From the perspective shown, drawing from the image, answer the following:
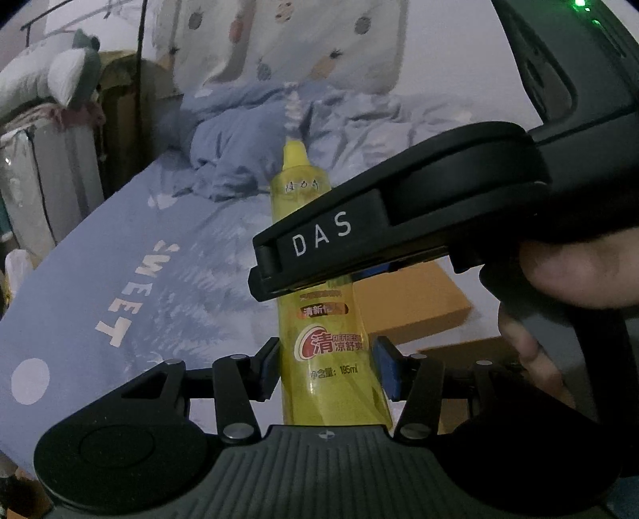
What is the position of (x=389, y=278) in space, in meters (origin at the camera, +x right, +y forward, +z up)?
(0.100, 0.492, -0.006)

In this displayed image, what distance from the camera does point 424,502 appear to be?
1.53 inches

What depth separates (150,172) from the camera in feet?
2.628

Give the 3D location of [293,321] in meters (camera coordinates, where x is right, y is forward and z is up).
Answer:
(-0.016, 0.129, -0.020)

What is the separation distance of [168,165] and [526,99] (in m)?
1.557

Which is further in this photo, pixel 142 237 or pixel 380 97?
pixel 380 97

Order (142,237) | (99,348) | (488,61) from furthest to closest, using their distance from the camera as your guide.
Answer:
1. (488,61)
2. (142,237)
3. (99,348)

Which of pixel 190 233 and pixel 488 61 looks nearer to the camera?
pixel 190 233

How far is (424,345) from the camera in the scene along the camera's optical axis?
447mm

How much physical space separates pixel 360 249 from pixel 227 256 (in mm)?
514

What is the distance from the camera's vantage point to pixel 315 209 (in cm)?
7.3

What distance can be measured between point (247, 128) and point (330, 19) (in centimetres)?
68.5

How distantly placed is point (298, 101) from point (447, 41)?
0.754m

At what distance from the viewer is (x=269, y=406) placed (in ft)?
1.099

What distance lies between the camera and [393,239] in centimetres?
6.0

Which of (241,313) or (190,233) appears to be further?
(190,233)

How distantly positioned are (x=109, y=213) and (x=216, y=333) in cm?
50.7

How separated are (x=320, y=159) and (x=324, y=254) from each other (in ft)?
2.578

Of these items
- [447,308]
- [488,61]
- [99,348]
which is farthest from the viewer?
[488,61]

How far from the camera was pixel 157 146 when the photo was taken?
3.471ft

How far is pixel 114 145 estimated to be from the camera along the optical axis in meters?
0.907

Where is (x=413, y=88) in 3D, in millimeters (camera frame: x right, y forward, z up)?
(355, 1060, 793)

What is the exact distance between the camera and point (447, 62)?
96.4 centimetres
